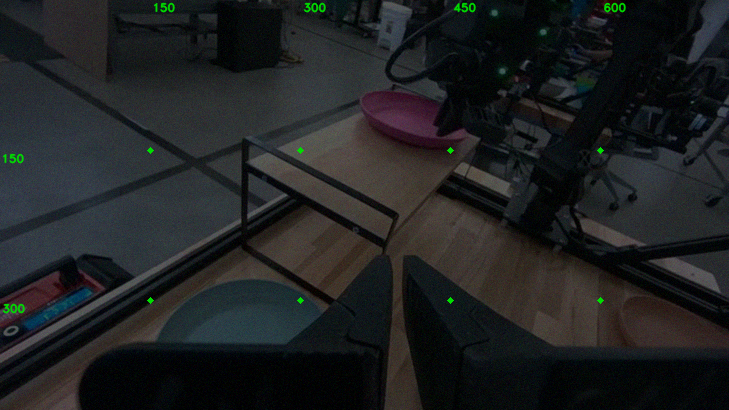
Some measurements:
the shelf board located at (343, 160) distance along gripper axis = 39 cm
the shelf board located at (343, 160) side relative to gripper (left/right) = Left
